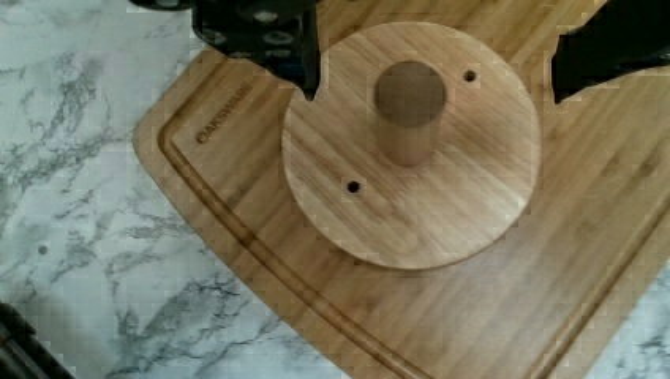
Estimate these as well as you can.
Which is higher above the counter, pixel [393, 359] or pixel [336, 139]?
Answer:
pixel [336, 139]
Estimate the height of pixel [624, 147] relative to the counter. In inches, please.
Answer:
0.7 in
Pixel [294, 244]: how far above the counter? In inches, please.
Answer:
0.8 in
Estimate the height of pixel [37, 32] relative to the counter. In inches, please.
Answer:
0.0 in
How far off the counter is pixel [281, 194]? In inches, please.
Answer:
0.8 in
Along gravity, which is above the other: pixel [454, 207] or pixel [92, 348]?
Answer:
pixel [454, 207]
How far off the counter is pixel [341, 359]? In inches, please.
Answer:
0.7 in
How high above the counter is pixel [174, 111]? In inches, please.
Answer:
0.7 in
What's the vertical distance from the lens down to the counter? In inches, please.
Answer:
12.0 in
